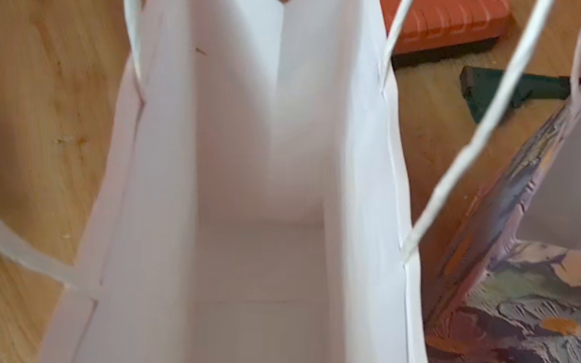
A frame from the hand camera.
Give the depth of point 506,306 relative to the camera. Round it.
about 19 centimeters
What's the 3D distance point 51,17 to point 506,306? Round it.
about 49 centimeters
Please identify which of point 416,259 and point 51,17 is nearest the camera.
point 416,259
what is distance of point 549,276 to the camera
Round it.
about 16 centimeters
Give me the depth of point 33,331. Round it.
about 40 centimeters
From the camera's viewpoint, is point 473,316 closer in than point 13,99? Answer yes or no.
yes
